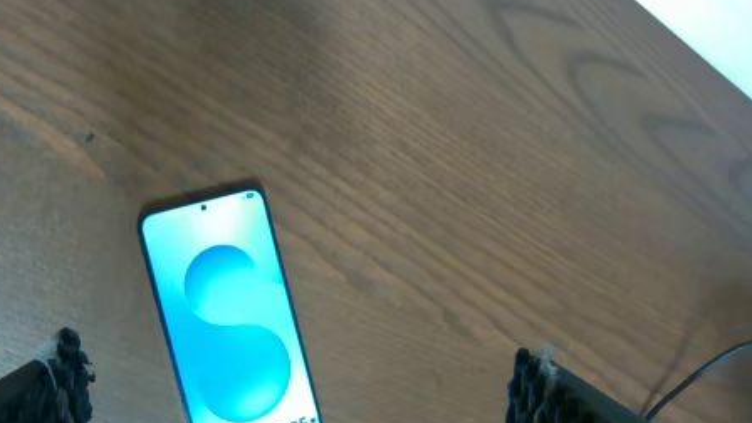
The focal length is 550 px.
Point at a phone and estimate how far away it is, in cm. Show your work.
Location: (210, 250)
Opposite edges: (170, 350), (295, 319)
Apparent size = √((295 − 170)² + (350 − 319)²) = 129 px
Physical size ≈ 7.3 cm
Depth = focal length × physical size ÷ apparent size = 550 × 7.3 ÷ 129 = 31.1 cm
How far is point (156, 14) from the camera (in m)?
0.314
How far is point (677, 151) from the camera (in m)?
0.505
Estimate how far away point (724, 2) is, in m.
0.470
